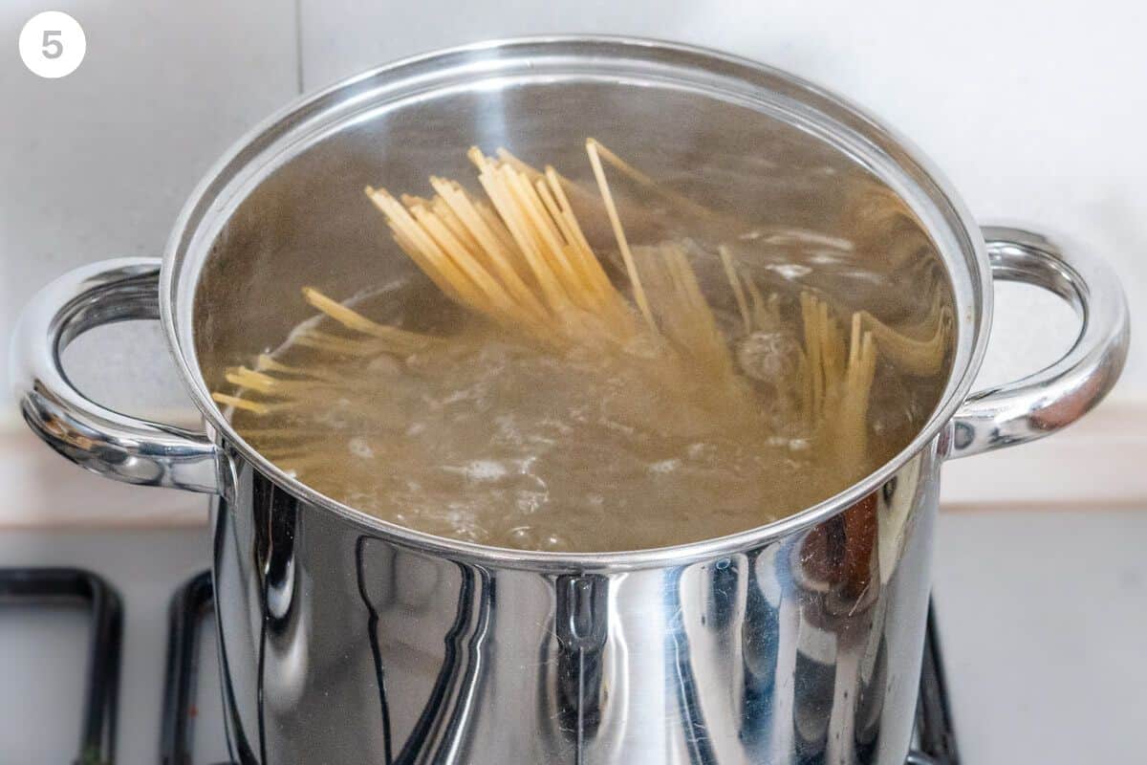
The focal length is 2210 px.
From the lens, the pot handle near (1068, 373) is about 64 centimetres away.
